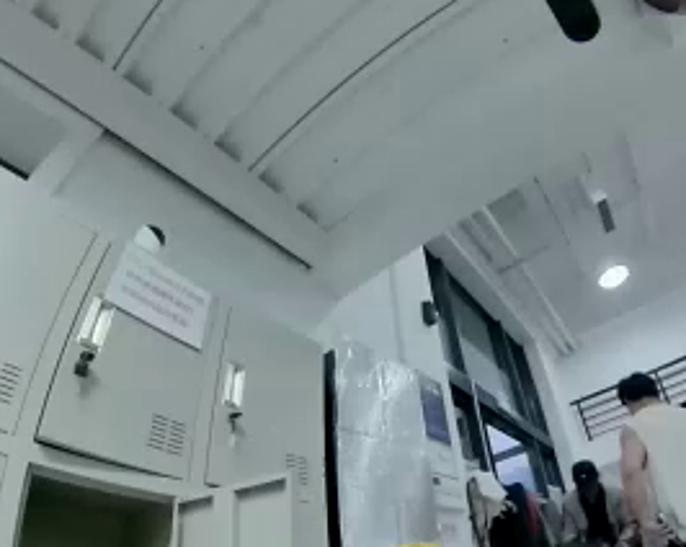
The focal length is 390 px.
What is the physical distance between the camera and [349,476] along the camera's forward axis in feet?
3.002

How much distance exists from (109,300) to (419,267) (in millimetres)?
2862

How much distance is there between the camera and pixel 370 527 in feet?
2.848

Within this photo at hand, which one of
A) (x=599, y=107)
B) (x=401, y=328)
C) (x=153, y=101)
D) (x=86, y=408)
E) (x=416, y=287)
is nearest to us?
(x=86, y=408)

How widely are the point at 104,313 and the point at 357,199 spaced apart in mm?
1505

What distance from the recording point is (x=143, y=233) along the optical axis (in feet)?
2.944

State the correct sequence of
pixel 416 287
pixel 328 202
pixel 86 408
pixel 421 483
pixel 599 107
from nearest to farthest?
1. pixel 86 408
2. pixel 421 483
3. pixel 599 107
4. pixel 328 202
5. pixel 416 287

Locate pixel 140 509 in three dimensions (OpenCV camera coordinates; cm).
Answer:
(-46.4, 46.7, 72.4)

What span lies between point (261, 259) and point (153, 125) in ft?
2.407

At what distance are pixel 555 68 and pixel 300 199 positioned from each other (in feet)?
4.252

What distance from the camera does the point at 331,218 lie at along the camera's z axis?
212.5 centimetres

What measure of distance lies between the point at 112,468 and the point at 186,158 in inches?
56.43

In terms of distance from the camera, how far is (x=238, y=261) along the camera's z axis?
1750 mm

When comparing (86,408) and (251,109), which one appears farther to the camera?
(251,109)

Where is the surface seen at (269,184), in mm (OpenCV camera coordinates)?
(-362, -439, 2022)

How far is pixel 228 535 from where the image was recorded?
0.482 meters

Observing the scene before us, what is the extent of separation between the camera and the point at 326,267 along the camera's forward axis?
6.948ft

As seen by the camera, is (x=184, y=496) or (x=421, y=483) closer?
(x=184, y=496)

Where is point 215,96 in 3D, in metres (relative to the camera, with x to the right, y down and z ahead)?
(-0.547, -0.754, 1.707)

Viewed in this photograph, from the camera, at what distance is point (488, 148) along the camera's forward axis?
167.7 cm

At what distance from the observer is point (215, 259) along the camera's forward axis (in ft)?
5.424

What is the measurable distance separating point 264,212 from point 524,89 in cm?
125.2

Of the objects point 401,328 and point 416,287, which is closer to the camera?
point 401,328
